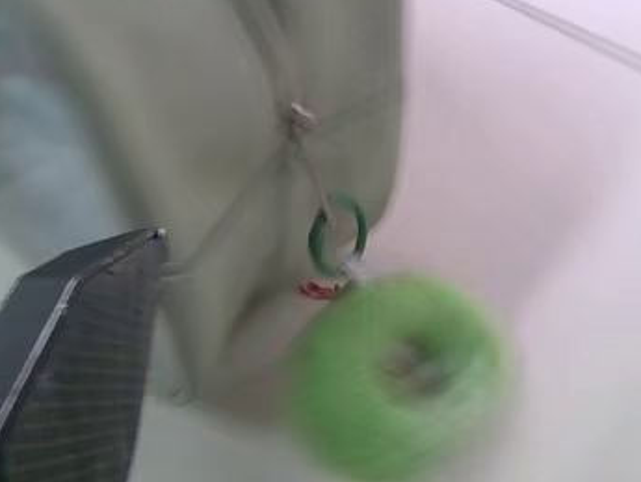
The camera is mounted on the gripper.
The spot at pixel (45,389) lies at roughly 6.6 cm from the camera.
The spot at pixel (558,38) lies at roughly 30.6 cm from the camera.
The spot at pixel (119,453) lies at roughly 8.2 cm from the camera.
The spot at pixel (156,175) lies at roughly 11.8 cm from the camera.
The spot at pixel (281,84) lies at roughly 15.1 cm from the camera.
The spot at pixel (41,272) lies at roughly 7.9 cm from the camera.
